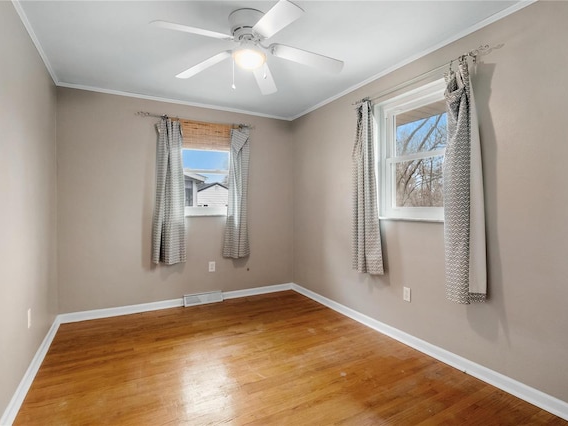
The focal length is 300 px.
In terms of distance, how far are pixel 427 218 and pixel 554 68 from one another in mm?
1207

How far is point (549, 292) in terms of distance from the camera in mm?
1741

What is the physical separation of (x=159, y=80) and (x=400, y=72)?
226 cm

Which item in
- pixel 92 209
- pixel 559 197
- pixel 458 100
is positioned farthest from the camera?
pixel 92 209

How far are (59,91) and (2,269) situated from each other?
2190mm

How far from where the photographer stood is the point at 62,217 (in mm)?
3029

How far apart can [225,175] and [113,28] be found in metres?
2.00

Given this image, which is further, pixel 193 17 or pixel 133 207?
pixel 133 207

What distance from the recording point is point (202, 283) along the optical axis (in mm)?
3719

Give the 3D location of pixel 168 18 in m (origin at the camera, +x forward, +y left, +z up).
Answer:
(1.98, 0.76, 1.28)

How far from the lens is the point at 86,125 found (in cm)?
311

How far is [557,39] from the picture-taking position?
169cm

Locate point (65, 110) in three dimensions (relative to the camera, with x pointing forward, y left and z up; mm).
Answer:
(3022, 2204, 1034)

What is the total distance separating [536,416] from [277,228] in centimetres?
308

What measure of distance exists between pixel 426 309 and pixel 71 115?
381 cm

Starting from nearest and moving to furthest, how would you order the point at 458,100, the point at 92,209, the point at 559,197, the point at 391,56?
1. the point at 559,197
2. the point at 458,100
3. the point at 391,56
4. the point at 92,209

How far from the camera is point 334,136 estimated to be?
341cm

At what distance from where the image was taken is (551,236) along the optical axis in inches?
68.1

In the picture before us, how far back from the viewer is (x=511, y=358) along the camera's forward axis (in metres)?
1.91

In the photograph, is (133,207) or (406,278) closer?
(406,278)

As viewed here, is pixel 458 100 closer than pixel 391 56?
Yes

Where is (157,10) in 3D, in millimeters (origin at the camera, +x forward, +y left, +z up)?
(1881, 794, 1272)

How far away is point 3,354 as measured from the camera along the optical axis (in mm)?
1586
